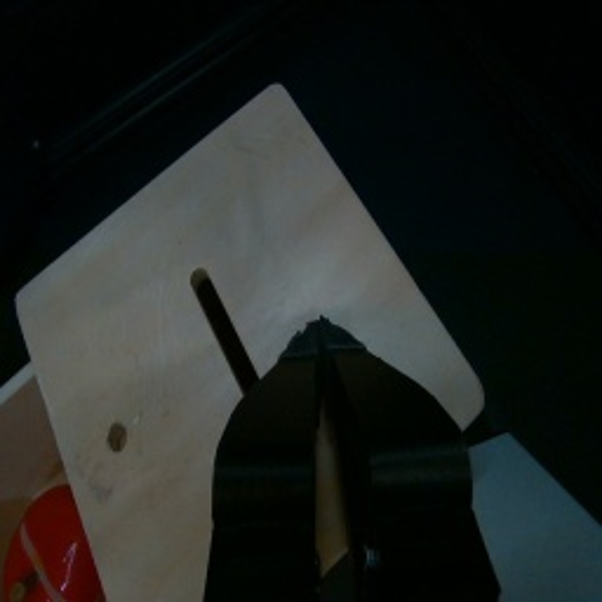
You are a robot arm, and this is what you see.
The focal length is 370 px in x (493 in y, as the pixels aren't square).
### From where the camera is, is point <168, 440> the more distant one compared to point <292, 490>?
Yes

### What distance separates point <302, 497> from point <292, 490>? Answer in a sentence.
A straight line from point <302, 497> to point <292, 490> would be 2 mm long.

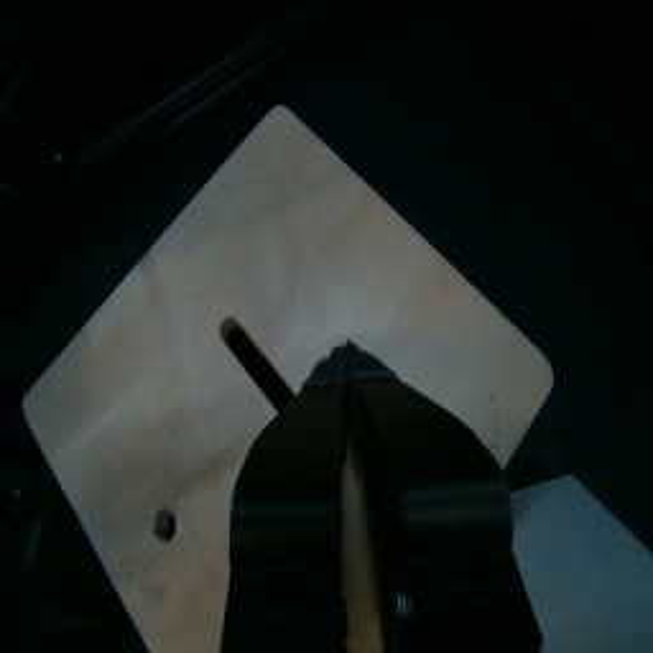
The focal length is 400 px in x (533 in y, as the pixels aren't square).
### From where the camera is, is point <498, 598> the more distant one compared to point <299, 424>?
No

### What distance separates point <358, 462> from point <440, 437>? Answer in a sentence.
A straight line from point <358, 462> to point <440, 437> would be 40 mm long.

